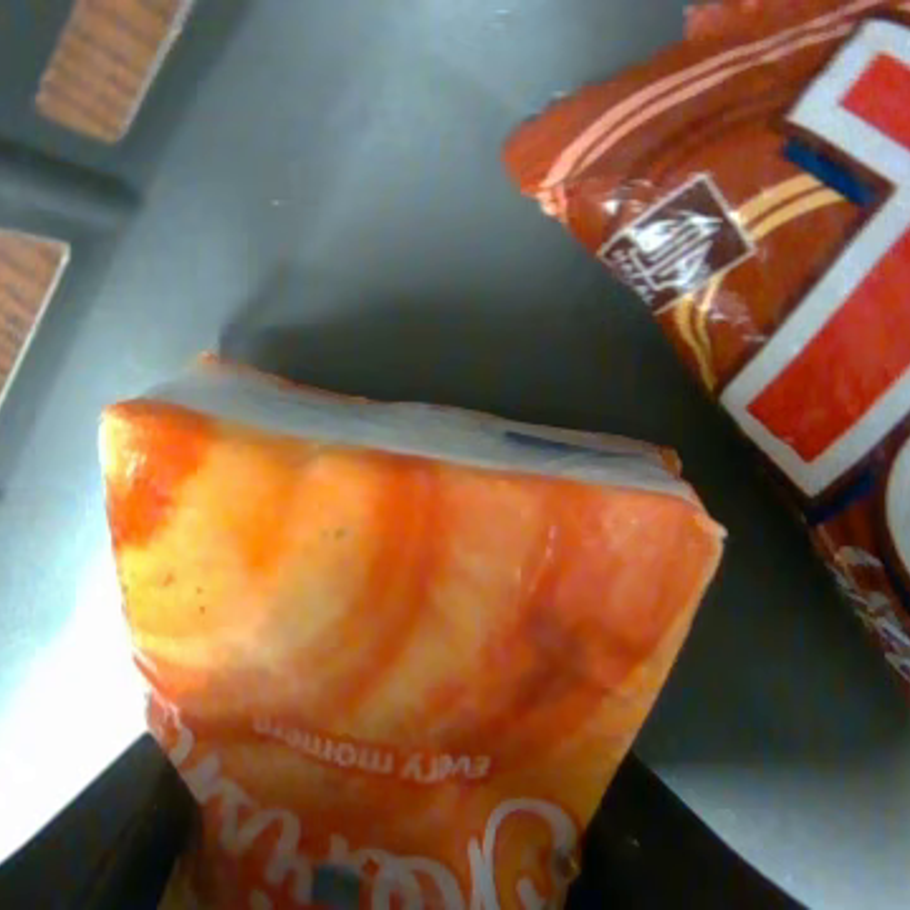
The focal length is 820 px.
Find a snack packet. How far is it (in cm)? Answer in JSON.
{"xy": [413, 570], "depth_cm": 6.7}
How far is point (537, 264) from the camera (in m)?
0.093
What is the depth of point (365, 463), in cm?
6.8
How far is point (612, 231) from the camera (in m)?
0.079
